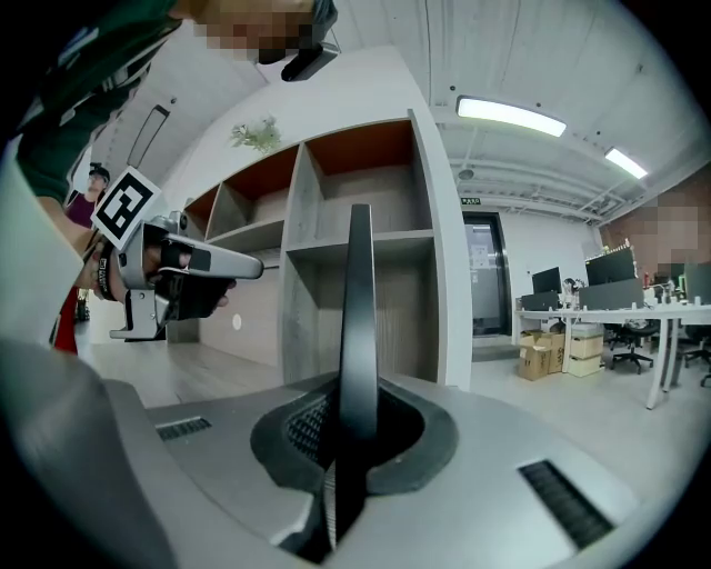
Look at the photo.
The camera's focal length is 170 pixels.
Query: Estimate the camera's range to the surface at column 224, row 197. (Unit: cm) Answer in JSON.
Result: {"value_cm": 38.4}
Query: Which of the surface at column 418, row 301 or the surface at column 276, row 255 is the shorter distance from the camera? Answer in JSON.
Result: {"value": "surface at column 418, row 301"}
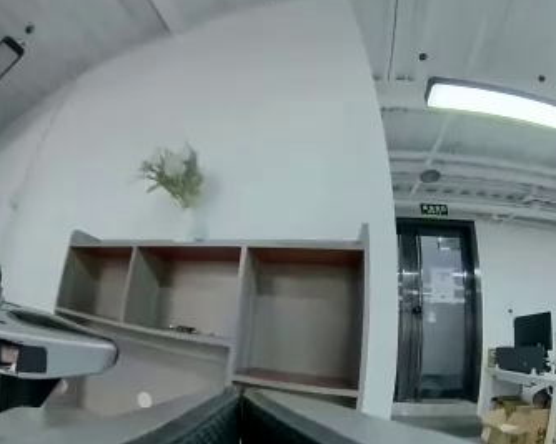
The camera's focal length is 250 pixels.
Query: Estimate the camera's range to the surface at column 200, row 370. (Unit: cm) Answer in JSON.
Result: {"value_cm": 52.0}
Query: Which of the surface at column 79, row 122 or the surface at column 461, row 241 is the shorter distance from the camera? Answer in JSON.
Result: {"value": "surface at column 79, row 122"}
